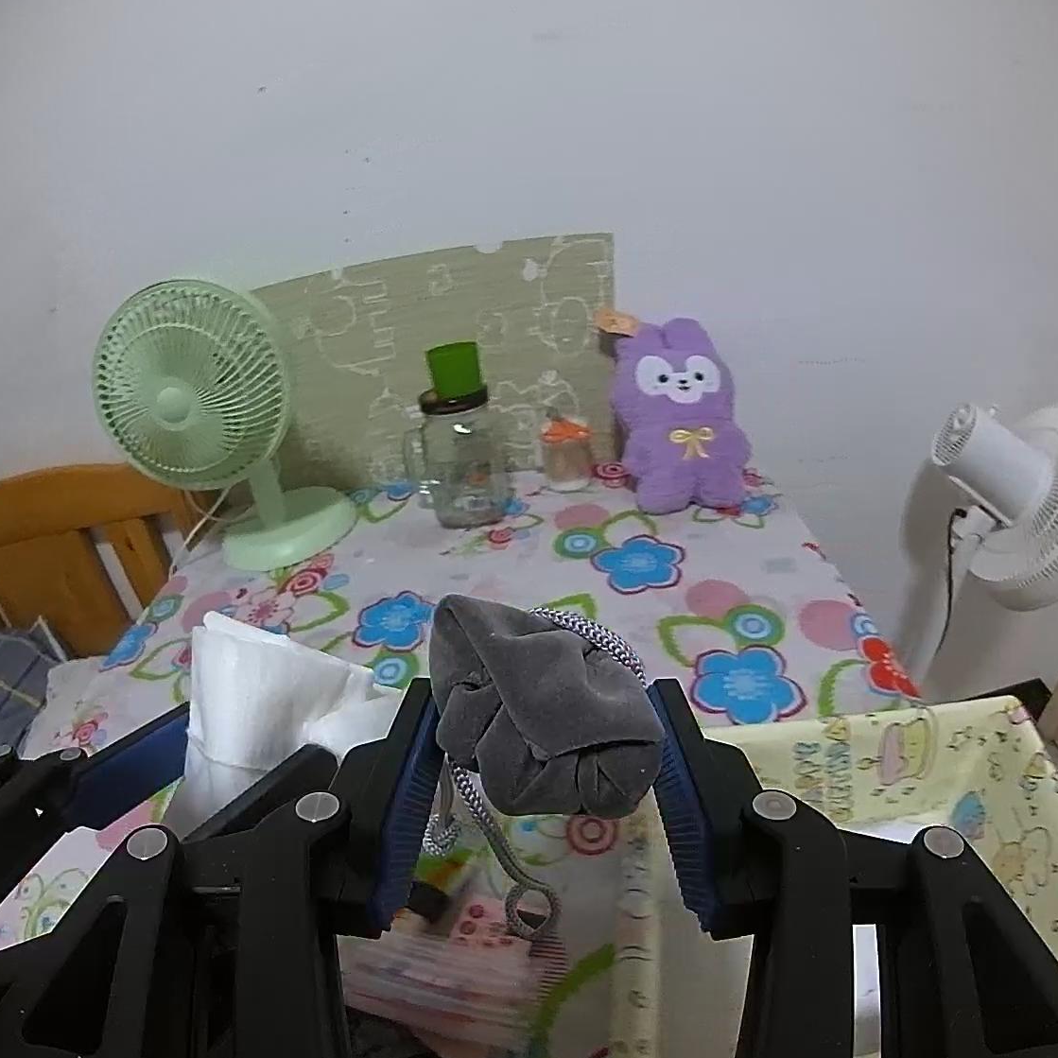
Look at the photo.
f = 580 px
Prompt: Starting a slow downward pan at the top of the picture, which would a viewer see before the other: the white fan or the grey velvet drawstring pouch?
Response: the white fan

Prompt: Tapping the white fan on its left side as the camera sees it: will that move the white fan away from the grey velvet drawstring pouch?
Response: yes

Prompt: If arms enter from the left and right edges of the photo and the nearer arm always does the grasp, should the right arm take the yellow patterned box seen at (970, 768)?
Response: yes

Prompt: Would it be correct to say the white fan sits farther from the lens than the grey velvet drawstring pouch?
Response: yes

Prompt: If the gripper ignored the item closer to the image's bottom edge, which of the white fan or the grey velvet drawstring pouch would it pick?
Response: the white fan

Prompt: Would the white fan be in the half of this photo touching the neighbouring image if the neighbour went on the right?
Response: yes

